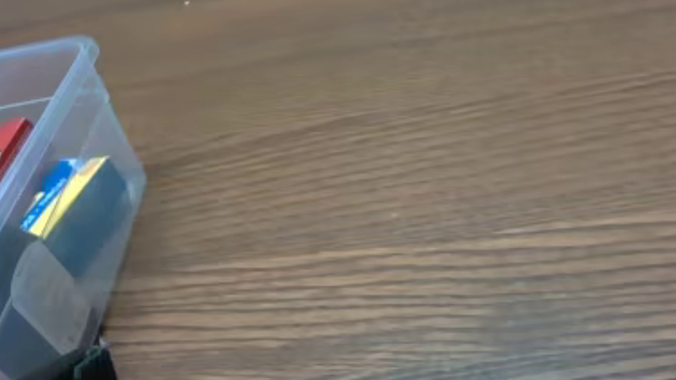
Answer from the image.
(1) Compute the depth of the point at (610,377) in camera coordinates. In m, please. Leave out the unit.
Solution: 0.234
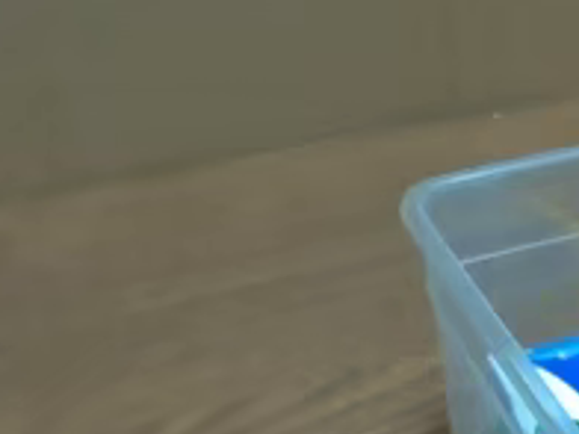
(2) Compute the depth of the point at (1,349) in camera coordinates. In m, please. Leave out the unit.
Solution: 0.468
